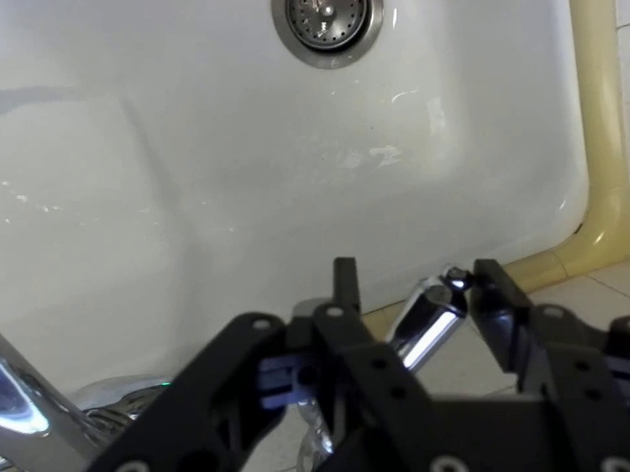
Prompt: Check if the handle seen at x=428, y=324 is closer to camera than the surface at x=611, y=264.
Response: yep

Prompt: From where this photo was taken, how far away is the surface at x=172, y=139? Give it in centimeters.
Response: about 48.7 centimeters

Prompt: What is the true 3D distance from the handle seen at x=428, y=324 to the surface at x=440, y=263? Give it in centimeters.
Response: about 25.5 centimeters

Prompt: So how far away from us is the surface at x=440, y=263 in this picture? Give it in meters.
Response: about 0.414 meters

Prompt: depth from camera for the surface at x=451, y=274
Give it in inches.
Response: about 6.8 inches

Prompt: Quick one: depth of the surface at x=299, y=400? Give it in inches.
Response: about 4.8 inches

